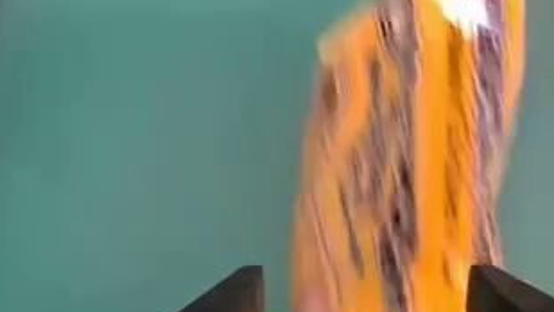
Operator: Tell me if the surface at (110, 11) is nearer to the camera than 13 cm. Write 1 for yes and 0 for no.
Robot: 0
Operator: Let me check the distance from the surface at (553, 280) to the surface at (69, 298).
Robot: 21.1 cm
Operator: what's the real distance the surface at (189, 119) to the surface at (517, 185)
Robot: 14.8 cm
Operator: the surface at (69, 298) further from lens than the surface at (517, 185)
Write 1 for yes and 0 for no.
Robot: 1
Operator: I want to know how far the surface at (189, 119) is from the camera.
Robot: 27.6 cm
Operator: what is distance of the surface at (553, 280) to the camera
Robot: 21.2 cm
